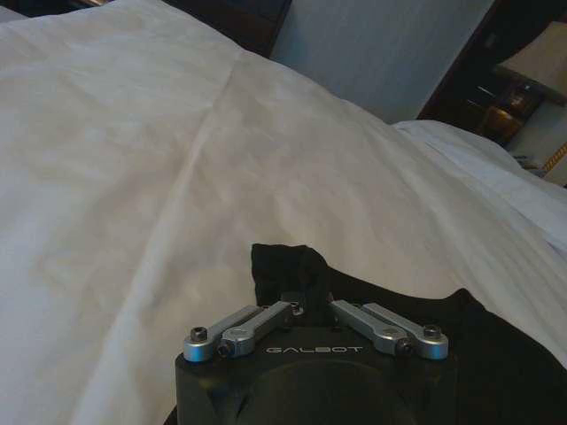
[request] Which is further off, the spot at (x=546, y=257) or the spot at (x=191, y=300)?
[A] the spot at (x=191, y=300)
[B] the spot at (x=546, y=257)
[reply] [B]
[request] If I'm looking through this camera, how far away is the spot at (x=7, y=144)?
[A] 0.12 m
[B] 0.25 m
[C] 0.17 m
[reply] [B]
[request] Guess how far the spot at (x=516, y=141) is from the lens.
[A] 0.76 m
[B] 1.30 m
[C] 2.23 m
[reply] [C]
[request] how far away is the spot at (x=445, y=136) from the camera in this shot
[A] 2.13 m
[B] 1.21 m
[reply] [B]
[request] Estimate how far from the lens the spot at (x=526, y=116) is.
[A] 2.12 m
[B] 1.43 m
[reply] [A]
